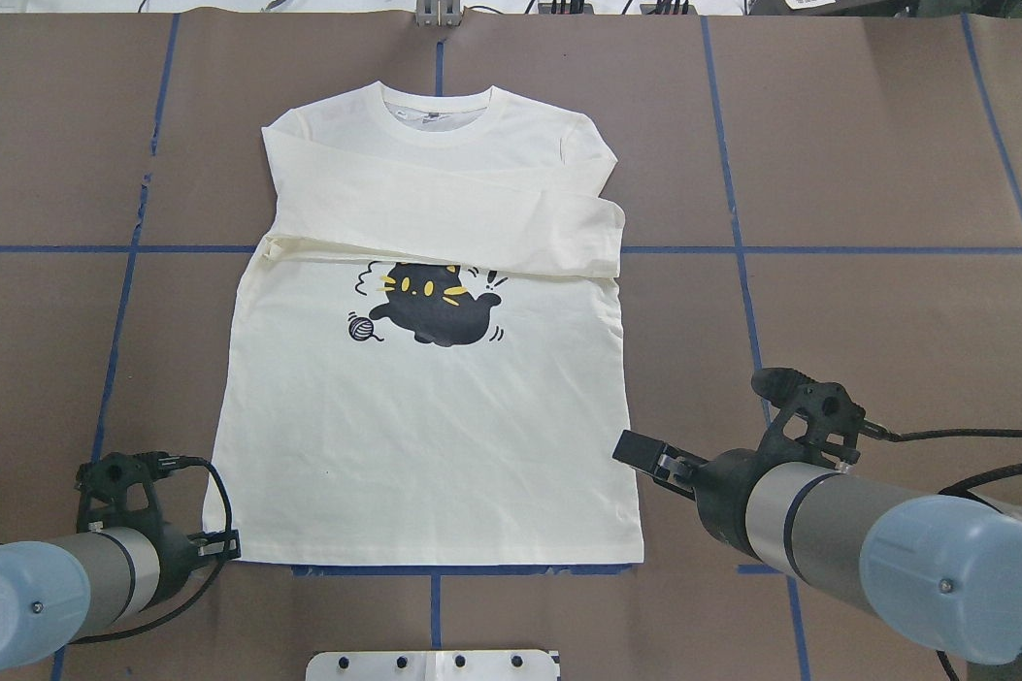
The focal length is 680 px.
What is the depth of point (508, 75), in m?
1.003
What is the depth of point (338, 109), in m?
0.972
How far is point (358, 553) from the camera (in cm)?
75.9
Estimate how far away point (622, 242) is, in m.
0.898
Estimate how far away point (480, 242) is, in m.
0.896
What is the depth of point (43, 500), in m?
0.780
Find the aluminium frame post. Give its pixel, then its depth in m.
(438, 4), 0.989 m
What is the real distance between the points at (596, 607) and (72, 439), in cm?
63.5
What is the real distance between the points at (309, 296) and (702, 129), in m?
0.604
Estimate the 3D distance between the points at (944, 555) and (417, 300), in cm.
63.0
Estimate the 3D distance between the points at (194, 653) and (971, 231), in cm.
110.1
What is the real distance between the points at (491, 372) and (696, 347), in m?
0.261
